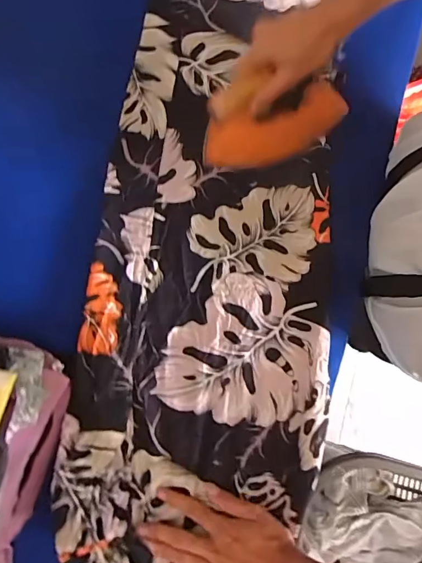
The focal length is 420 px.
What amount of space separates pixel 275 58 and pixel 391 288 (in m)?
0.275

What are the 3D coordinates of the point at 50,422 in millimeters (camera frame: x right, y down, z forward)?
(-180, 157, 503)

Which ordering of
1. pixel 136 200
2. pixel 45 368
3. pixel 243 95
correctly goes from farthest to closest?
pixel 136 200 > pixel 45 368 > pixel 243 95

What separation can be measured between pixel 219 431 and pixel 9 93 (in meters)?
0.604

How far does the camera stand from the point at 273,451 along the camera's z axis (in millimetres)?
510

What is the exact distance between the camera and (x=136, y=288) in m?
0.546

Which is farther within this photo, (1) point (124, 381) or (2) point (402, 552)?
(2) point (402, 552)

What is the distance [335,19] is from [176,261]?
12.95 inches

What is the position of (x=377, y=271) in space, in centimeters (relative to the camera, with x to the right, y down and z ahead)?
(19.3, -1.2, 47.3)

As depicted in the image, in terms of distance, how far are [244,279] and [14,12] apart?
564 millimetres

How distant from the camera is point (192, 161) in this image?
556mm

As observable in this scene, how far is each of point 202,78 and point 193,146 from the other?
3.78 inches

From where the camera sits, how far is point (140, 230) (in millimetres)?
549

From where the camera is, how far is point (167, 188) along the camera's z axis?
549 millimetres

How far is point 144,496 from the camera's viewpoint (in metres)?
0.515

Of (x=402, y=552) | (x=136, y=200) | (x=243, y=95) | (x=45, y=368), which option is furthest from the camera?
(x=402, y=552)

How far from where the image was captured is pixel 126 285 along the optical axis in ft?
1.794

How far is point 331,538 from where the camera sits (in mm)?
693

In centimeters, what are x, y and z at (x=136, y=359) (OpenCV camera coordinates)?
(-9.0, 9.4, 53.2)

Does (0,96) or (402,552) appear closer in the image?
(0,96)

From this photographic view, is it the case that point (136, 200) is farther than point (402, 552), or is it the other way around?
point (402, 552)

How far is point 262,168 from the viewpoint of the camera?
54.7 centimetres

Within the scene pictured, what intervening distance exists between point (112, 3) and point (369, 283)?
615 millimetres
